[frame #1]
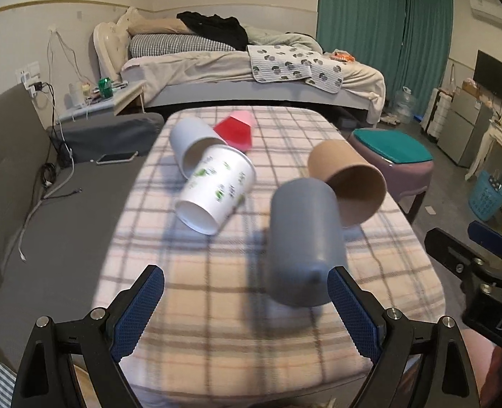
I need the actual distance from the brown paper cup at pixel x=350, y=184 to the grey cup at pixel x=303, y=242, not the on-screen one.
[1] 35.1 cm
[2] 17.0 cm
[2] 17.0 cm

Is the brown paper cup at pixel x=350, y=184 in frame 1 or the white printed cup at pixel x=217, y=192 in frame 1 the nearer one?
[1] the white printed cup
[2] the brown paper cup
[1] the white printed cup

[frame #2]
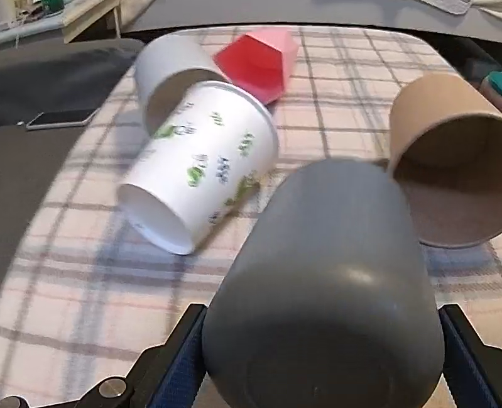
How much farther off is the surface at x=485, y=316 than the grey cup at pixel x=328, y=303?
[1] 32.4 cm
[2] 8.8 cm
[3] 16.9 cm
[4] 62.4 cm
[2] 8.8 cm

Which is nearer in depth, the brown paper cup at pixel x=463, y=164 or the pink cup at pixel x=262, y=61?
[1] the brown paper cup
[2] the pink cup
[1] the brown paper cup

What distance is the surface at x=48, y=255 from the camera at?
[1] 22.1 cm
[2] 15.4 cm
[1] 22.1 cm

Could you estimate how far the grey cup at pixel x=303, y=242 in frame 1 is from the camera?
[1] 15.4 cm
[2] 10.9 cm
[1] 15.4 cm

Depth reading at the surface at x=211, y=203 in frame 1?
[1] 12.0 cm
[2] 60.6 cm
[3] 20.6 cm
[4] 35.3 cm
[3] 20.6 cm

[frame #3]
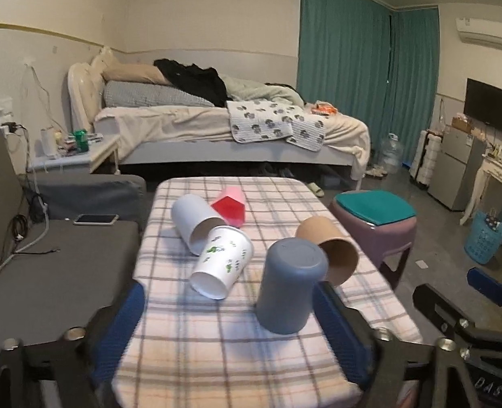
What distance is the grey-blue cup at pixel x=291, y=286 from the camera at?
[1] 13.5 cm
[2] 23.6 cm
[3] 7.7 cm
[2] 23.6 cm

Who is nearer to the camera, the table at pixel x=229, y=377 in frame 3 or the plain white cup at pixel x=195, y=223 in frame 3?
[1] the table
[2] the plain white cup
[1] the table

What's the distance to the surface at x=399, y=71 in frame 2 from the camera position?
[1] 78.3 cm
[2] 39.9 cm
[2] 39.9 cm

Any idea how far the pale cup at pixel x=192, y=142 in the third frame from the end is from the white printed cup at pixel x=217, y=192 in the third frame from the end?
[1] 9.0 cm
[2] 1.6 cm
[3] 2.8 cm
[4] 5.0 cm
[1] 9.0 cm

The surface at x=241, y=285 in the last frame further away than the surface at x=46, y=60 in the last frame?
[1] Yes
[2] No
[2] No

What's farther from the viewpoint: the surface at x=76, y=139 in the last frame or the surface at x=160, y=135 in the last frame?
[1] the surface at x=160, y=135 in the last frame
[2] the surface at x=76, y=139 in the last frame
[1] the surface at x=160, y=135 in the last frame

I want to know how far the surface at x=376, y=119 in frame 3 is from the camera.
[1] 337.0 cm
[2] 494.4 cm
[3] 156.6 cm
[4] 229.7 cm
[1] 337.0 cm

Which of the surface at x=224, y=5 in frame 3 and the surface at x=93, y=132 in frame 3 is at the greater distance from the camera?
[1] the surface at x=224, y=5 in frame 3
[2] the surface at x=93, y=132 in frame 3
[1] the surface at x=224, y=5 in frame 3

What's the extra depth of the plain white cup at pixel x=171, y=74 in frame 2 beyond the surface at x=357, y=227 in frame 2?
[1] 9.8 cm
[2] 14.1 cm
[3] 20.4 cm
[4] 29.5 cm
[2] 14.1 cm

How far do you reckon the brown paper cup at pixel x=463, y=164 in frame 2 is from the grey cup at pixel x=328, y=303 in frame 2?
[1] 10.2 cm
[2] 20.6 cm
[2] 20.6 cm

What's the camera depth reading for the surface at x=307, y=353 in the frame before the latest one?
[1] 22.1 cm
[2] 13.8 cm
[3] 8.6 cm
[3] 8.6 cm

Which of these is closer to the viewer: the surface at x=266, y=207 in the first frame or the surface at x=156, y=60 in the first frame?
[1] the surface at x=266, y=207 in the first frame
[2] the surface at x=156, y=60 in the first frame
[1] the surface at x=266, y=207 in the first frame

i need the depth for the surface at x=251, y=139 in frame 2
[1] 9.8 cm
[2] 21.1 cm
[2] 21.1 cm

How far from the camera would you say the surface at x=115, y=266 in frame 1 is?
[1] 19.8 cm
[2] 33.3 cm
[1] 19.8 cm

